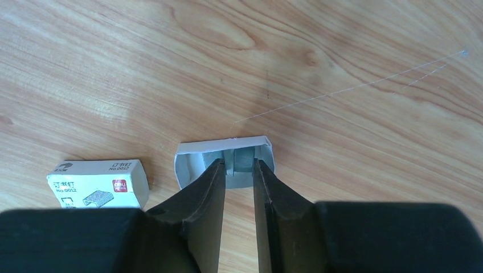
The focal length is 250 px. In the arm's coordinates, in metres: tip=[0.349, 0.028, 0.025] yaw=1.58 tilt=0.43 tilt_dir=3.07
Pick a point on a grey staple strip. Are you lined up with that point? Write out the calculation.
Grey staple strip: at (242, 158)
Where the gripper would land: (229, 159)
Offset right in the picture ≈ 0.008 m
Offset up in the picture ≈ 0.000 m
Picture right, in the arm's axes = (cos(yaw), sin(yaw)) = (cos(1.58), sin(1.58)) = (-0.009, 1.000)
Picture up, in the arm's axes = (-sin(yaw), cos(yaw)) = (-1.000, -0.009)
Move = offset right × picture right + offset up × picture up = 0.008 × (-0.009, 1.000) + 0.000 × (-1.000, -0.009) = (0.000, 0.008) m
New position = tip + move = (0.349, 0.028) + (0.000, 0.008) = (0.349, 0.036) m
Distance to move = √(0.000² + 0.008²) = 0.008 m
Lined up (within 0.02 m)? 0.008 < 0.02, so yes
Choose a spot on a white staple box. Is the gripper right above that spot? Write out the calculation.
White staple box: at (97, 183)
Where the gripper would land: (229, 159)
Offset right in the picture ≈ -0.080 m
Offset up in the picture ≈ -0.008 m
Picture right, in the arm's axes = (cos(yaw), sin(yaw)) = (cos(1.58), sin(1.58)) = (-0.009, 1.000)
Picture up, in the arm's axes = (-sin(yaw), cos(yaw)) = (-1.000, -0.009)
Move = offset right × picture right + offset up × picture up = -0.080 × (-0.009, 1.000) + (-0.008) × (-1.000, -0.009) = (0.009, -0.080) m
New position = tip + move = (0.349, 0.028) + (0.009, -0.080) = (0.358, -0.052) m
Distance to move = √(0.009² + (-0.080)²) = 0.081 m
Lined up (within 0.02 m)? 0.081 ≥ 0.02, so no
